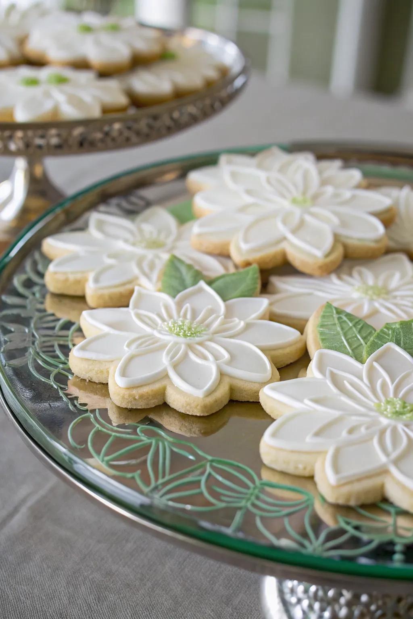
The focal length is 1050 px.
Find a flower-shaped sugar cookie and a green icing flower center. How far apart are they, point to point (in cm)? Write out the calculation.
Flower-shaped sugar cookie: pixel (184, 350), depth ≈ 41.3 cm
Green icing flower center: pixel (184, 328), depth ≈ 42.3 cm
Gap in the image plane ≈ 0.8 cm
Depth gap = 42.3 - 41.3 = 1.0 cm
Straight-line distance = sqrt(gap in the image plane^2 + depth gap^2) = sqrt(0.8^2 + 1.0^2) = 1.3 cm
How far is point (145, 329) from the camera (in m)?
0.422
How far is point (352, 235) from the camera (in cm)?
48.3
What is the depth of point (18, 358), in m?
0.416
